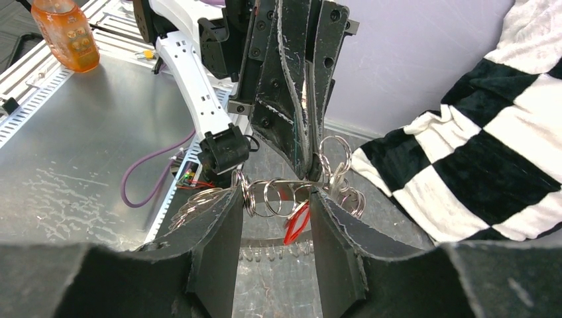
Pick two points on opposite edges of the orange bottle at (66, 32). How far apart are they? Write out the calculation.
Actual size: about 10.4 cm
Opposite edges: (47, 43), (87, 22)
Apparent size = sqrt((87 - 47)^2 + (43 - 22)^2) = 45 px
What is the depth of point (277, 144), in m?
0.201
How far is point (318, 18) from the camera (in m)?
0.191
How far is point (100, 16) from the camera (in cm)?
83.0
